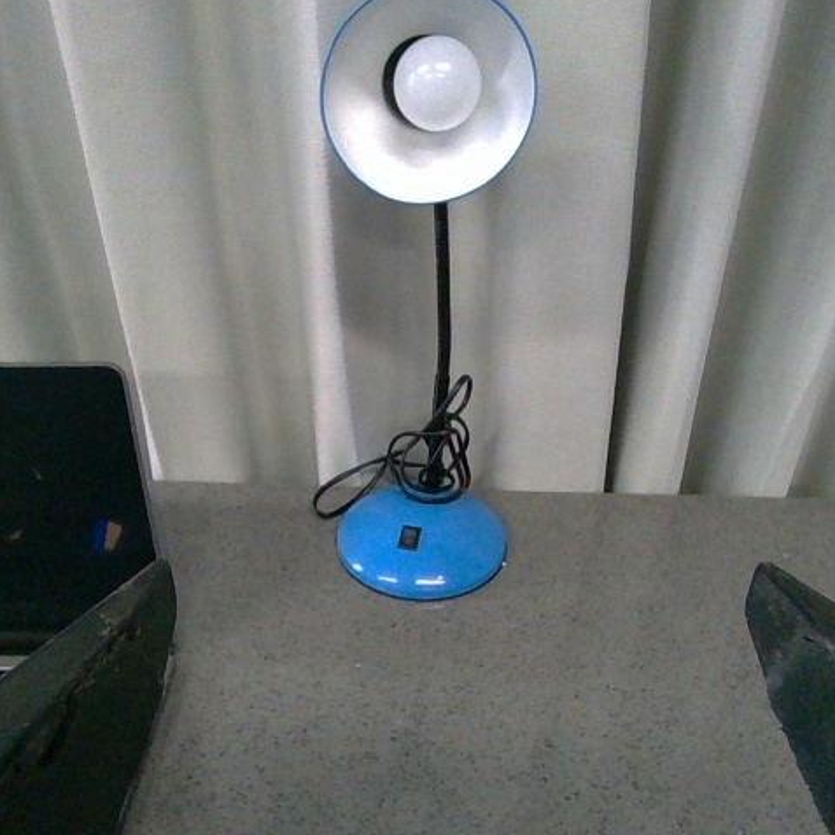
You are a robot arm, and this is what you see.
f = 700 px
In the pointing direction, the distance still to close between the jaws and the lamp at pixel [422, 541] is 34 centimeters.
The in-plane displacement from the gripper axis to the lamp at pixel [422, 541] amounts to 2 centimeters to the right and 28 centimeters down.
